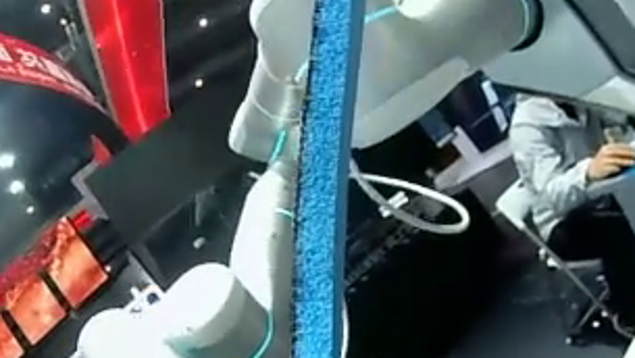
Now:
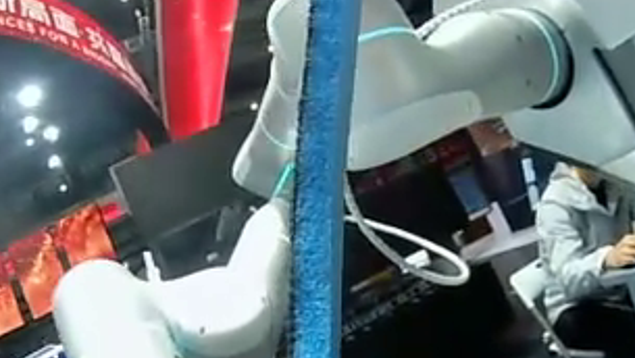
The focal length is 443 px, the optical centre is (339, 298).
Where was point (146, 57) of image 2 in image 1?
[82, 61]
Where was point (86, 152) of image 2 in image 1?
[44, 169]
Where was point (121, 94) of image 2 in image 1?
[67, 104]
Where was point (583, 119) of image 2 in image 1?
[558, 57]
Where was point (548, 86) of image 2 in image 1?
[521, 31]
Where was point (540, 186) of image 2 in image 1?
[505, 107]
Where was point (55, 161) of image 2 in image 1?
[16, 186]
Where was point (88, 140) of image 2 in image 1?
[44, 157]
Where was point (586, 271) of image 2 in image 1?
[570, 186]
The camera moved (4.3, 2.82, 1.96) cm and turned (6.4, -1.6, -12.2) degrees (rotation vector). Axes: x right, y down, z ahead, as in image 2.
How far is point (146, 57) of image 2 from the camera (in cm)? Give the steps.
In image 1: (82, 61)
Lens distortion: too large to triangulate
Estimated depth ≈ 457.9 cm
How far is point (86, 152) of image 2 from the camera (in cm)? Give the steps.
In image 1: (44, 169)
Lens distortion: too large to triangulate
Estimated depth ≈ 557.2 cm
